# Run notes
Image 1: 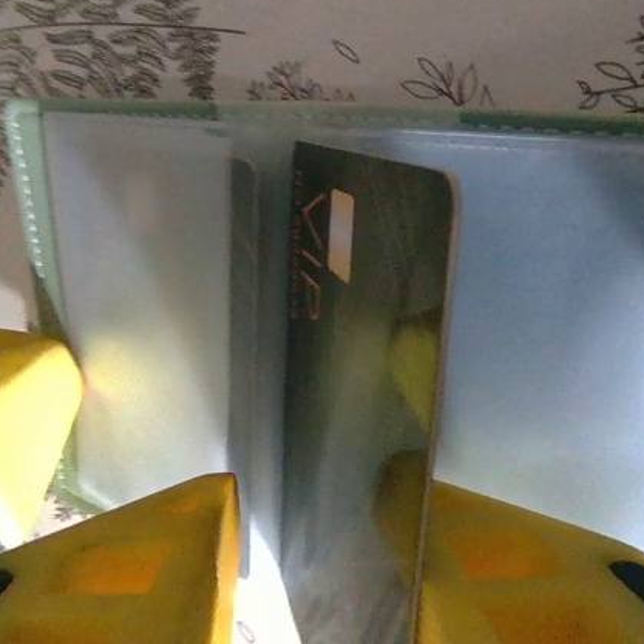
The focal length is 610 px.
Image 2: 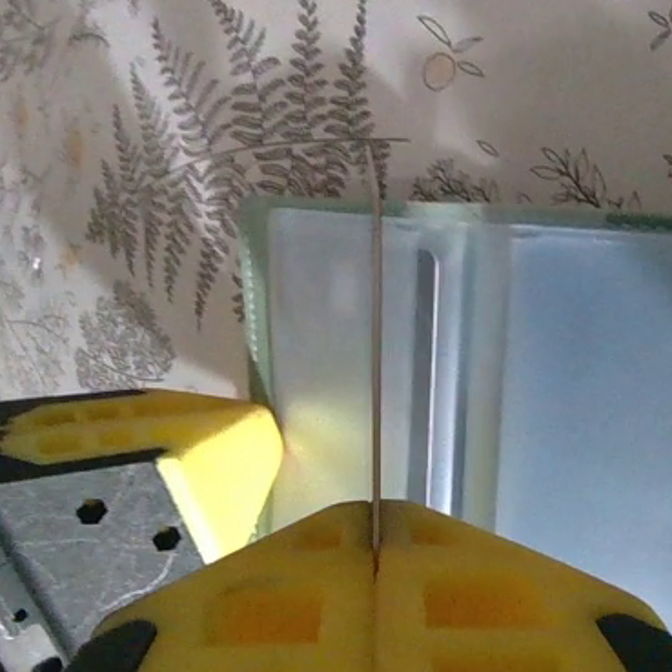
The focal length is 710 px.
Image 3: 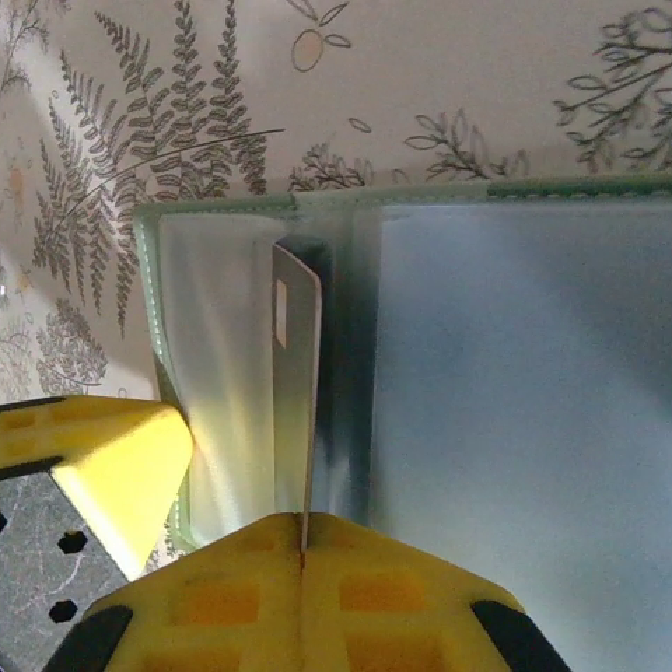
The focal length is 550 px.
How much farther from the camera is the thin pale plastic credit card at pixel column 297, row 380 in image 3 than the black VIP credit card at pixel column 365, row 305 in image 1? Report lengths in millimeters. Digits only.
40
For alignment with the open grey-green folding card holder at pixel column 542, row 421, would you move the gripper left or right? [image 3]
right
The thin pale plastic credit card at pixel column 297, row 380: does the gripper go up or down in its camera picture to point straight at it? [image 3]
up
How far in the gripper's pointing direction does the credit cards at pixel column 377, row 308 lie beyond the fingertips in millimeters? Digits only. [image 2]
74
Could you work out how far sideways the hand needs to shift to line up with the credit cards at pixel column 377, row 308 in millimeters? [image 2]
2 right
